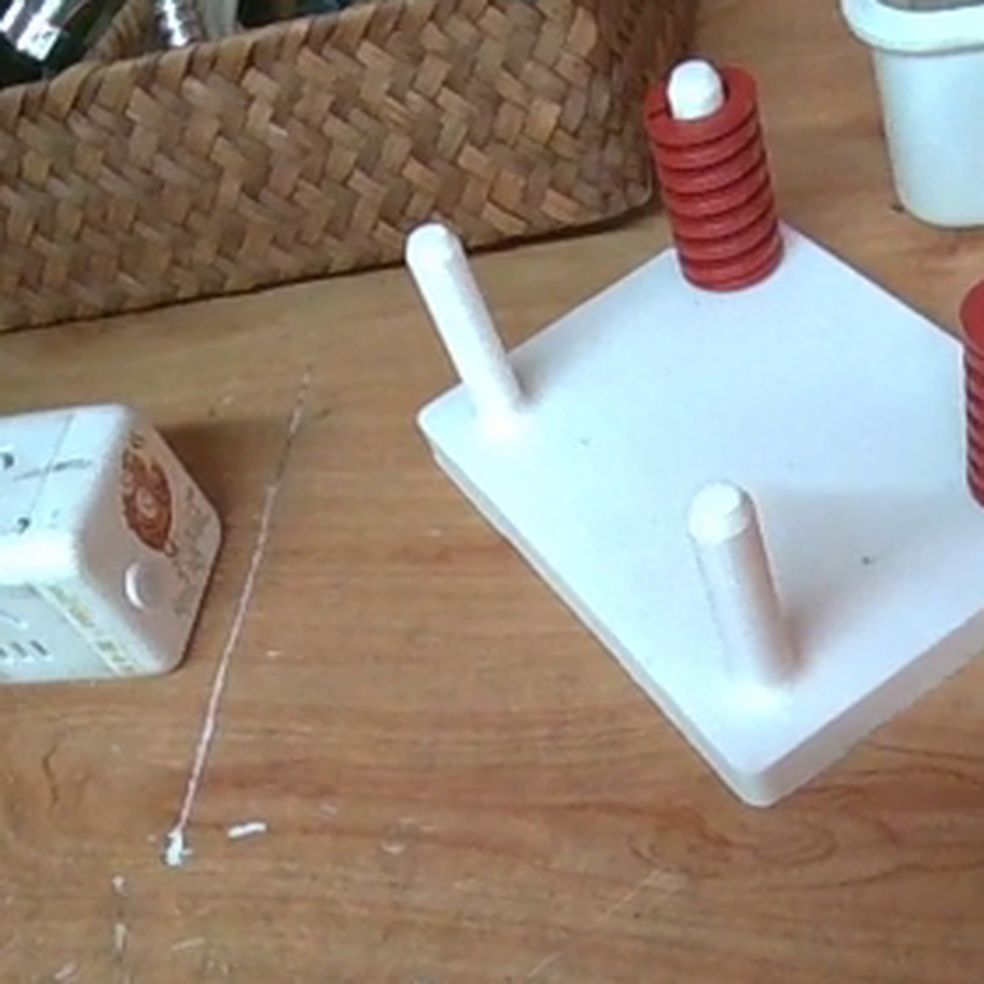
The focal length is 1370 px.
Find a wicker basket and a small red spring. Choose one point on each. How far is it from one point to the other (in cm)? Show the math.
Wicker basket: pixel (145, 176), depth ≈ 41.7 cm
Small red spring: pixel (712, 159), depth ≈ 35.0 cm
Offset in the image plane ≈ 17.2 cm
Depth offset = 41.7 − 35.0 = 6.7 cm
Distance = √(offset in the image plane² + depth offset²) = √(17.2² + 6.7²) = 18.5 cm
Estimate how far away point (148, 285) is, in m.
0.453
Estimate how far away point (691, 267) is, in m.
0.381
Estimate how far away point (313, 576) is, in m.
0.381
